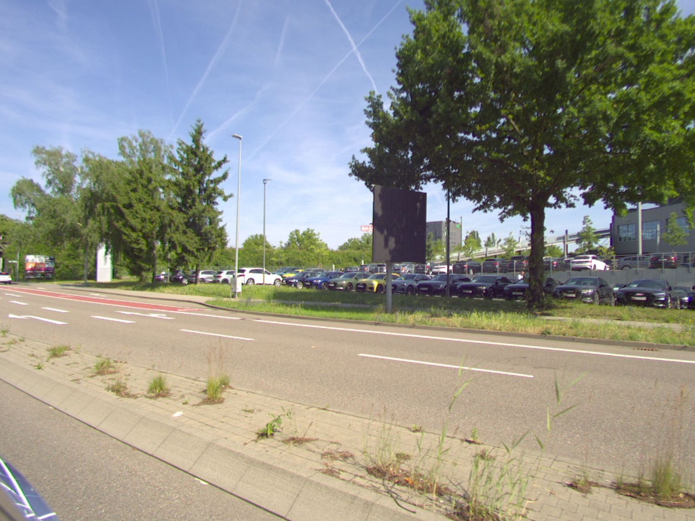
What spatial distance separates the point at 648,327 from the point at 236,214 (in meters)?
22.8

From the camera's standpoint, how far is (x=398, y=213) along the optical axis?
16.2m

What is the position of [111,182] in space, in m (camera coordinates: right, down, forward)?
(-22.65, -7.26, 43.14)

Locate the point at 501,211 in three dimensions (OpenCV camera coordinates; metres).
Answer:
(6.63, -2.04, 18.83)

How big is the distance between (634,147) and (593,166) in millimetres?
3604

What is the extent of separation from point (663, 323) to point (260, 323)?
1195cm

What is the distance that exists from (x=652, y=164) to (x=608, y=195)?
4456 millimetres

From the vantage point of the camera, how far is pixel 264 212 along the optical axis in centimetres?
3502

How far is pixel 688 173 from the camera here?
14231 mm

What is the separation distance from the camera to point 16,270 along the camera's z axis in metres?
73.8

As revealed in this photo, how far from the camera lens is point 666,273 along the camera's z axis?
2971cm

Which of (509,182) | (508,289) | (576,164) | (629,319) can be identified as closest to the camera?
(629,319)

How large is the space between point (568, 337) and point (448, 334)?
303 centimetres

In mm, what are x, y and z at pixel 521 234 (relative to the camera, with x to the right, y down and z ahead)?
(7403, -1086, 18485)

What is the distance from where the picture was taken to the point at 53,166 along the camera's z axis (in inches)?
2395

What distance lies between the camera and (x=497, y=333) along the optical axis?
12.1 metres

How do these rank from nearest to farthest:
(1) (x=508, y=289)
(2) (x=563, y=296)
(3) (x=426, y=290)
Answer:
1. (2) (x=563, y=296)
2. (1) (x=508, y=289)
3. (3) (x=426, y=290)

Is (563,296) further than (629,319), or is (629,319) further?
(563,296)

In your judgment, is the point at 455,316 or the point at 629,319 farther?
the point at 455,316

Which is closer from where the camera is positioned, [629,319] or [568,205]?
[629,319]

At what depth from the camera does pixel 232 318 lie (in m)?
16.9

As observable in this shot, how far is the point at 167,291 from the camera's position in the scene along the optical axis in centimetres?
3583

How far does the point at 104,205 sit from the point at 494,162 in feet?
129
